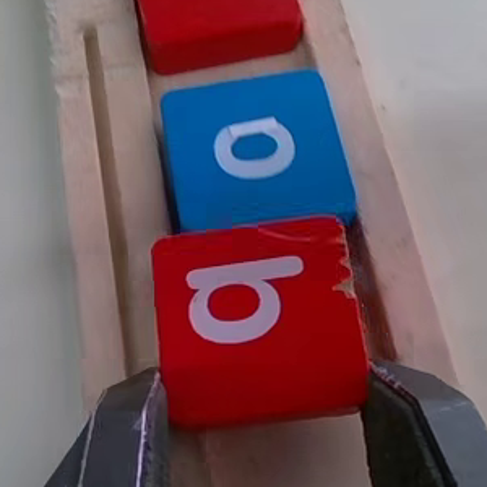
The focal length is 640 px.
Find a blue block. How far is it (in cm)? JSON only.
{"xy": [255, 146], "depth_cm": 11.1}
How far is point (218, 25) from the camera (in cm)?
12.1
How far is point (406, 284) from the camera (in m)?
0.11
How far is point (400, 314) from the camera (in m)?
0.11
